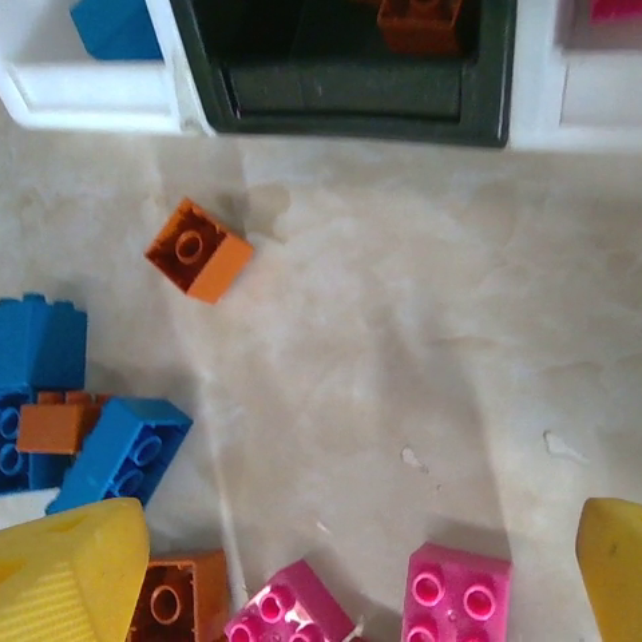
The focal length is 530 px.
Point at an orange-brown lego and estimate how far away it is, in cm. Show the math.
Location: (194, 250)
Edge pixels: (163, 228), (233, 280)
Size in pixels = √((233 − 163)² + (280 − 228)²) = 87 px
Actual size ≈ 3.7 cm
Distance = focal length × actual size ÷ size in pixels = 530 × 3.7 ÷ 87 = 22.5 cm
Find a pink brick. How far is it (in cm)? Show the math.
Location: (456, 594)
Edge pixels: (406, 591), (507, 600)
Size in pixels = √((507 − 406)² + (600 − 591)²) = 101 px
Actual size ≈ 3.1 cm
Distance = focal length × actual size ÷ size in pixels = 530 × 3.1 ÷ 101 = 16.3 cm
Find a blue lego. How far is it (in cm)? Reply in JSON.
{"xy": [133, 444], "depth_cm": 20.6}
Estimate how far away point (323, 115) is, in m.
0.195
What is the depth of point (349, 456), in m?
0.203
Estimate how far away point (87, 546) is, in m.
0.074
